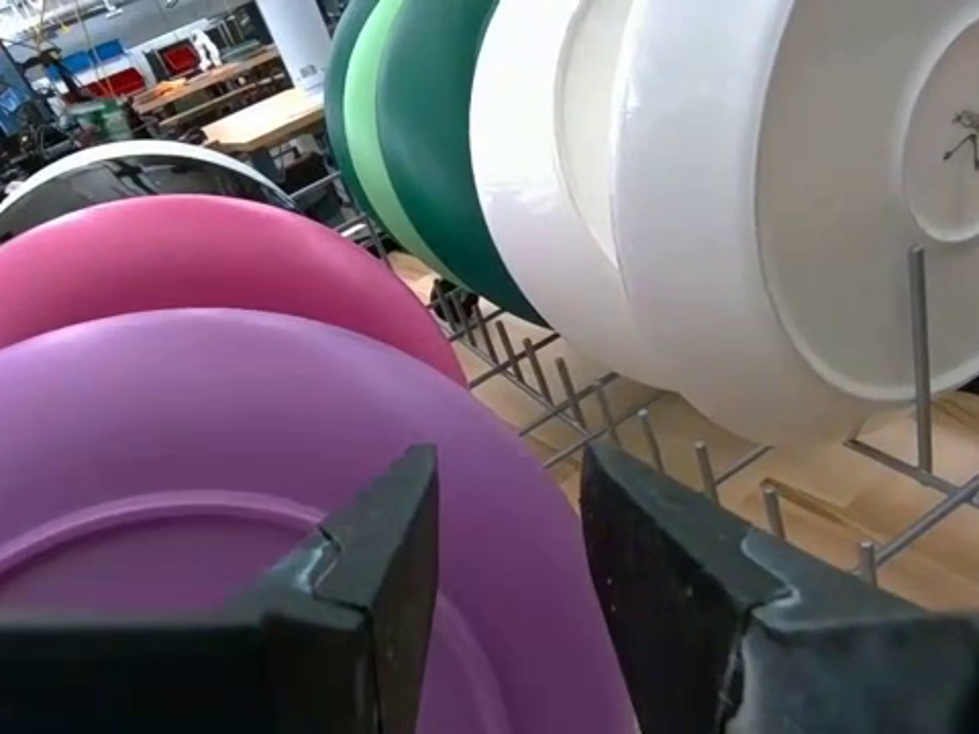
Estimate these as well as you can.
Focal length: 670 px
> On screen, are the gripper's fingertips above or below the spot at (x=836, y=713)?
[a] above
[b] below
[a] above
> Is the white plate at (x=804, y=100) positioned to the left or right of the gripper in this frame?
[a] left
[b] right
[b] right
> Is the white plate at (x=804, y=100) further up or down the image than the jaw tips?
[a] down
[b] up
[b] up
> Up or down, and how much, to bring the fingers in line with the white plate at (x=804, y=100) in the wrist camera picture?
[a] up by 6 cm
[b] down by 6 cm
[a] up by 6 cm
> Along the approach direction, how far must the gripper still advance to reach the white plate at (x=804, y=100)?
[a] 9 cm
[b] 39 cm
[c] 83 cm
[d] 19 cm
[a] 9 cm
